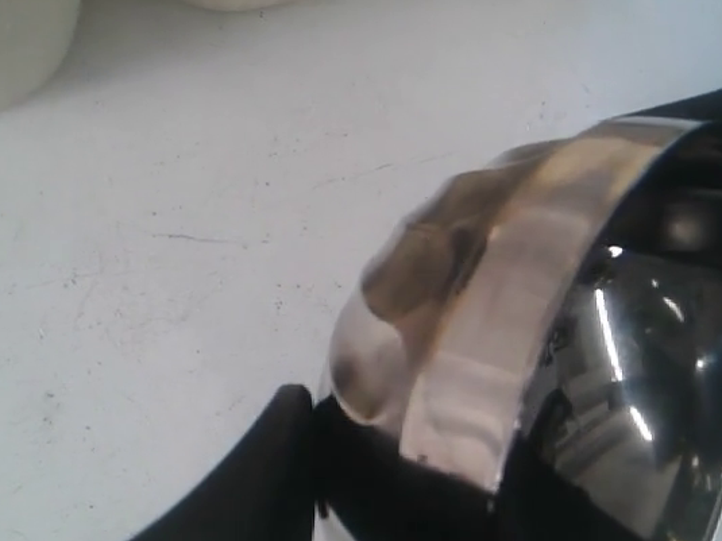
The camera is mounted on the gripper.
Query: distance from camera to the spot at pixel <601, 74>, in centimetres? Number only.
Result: 40.1
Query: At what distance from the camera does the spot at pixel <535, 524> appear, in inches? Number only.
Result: 2.9
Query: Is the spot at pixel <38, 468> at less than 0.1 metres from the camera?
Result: No
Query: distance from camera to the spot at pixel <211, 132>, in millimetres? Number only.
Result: 295
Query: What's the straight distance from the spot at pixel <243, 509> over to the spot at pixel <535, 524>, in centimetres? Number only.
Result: 3.3
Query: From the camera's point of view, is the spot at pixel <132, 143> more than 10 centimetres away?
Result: Yes
